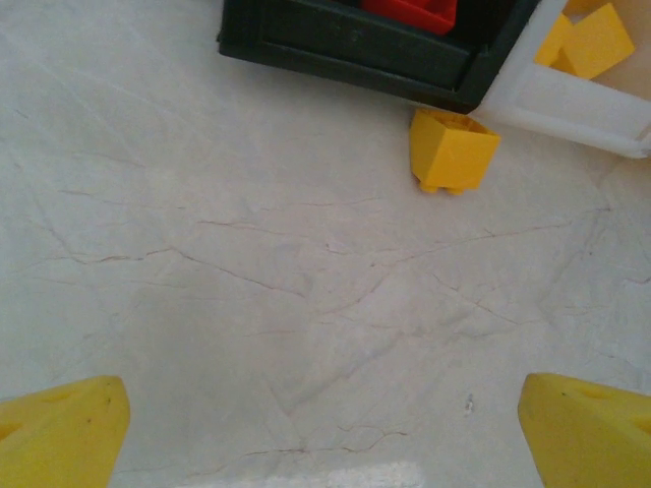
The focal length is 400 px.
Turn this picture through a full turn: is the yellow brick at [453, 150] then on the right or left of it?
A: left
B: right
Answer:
B
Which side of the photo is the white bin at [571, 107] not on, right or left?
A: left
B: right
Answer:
A
